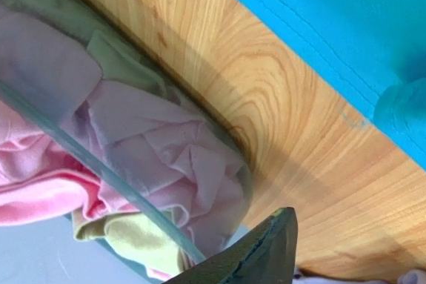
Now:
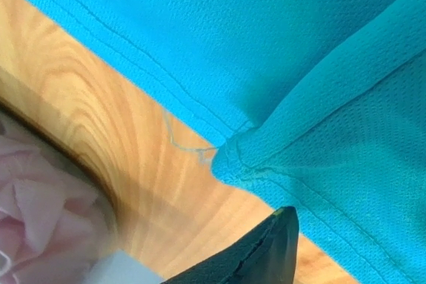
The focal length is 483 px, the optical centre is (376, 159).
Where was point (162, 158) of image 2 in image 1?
[328, 135]
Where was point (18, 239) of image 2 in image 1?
[190, 197]
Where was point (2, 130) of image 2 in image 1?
[178, 101]
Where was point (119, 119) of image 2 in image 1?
[299, 99]
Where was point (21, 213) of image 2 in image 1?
[194, 175]
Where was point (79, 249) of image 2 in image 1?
[232, 211]
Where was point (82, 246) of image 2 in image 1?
[234, 208]
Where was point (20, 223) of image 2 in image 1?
[193, 184]
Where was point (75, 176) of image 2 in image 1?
[229, 146]
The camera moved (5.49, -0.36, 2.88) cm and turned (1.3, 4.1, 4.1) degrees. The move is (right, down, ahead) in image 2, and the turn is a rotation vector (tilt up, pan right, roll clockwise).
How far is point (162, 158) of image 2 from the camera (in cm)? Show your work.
Same point in image 1: (328, 135)
Lens distortion: small
Corrected for the turn = (328, 135) rotated by (-1.3, -4.1, -4.1) degrees = (292, 151)
Parallax in x = 292 − 162 = 130 px
Pixels from centre = 292 − 376 = -84 px
Depth = (focal length × move right − pixels from centre × move ahead) / parallax = (483 × 5.49 − (-84) × 2.88) / 130 = (2651.67 − (-241.92)) / 130 = 2893.59 / 130 = 22.3 cm
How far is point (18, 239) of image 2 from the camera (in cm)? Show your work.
Same point in image 1: (190, 197)
Lens distortion: too large to triangulate
Depth ≈ 23.3 cm
